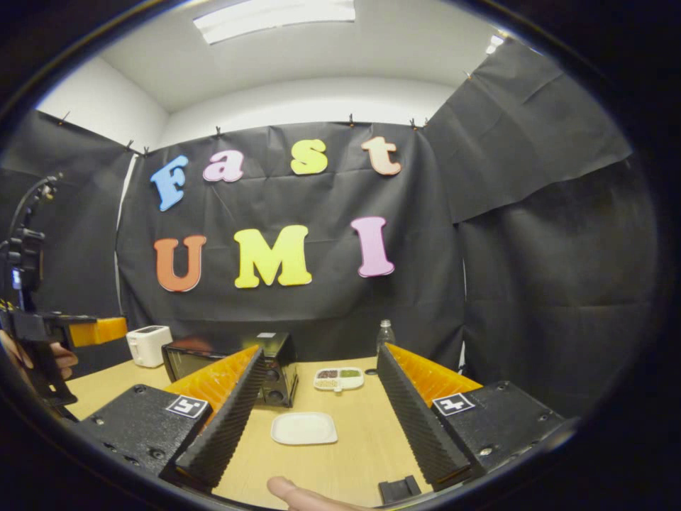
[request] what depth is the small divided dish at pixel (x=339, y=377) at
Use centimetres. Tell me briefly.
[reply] 62.2 cm, roughly.
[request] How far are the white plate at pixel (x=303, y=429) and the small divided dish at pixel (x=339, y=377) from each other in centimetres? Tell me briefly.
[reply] Around 27.1 cm, point to point.
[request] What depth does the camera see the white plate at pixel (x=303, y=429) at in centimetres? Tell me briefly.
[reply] It's about 36.2 cm away.
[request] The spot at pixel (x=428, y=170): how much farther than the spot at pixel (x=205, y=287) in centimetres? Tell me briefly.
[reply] Roughly 20.1 cm.
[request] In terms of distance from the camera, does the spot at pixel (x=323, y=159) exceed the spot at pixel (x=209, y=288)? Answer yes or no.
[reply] yes
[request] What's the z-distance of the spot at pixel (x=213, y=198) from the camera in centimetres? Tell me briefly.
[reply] The depth is 102.6 cm.
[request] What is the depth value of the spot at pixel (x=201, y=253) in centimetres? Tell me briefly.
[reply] Looks like 97.0 cm.
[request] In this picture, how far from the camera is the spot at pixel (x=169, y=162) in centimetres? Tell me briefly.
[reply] 99.1 cm from the camera.
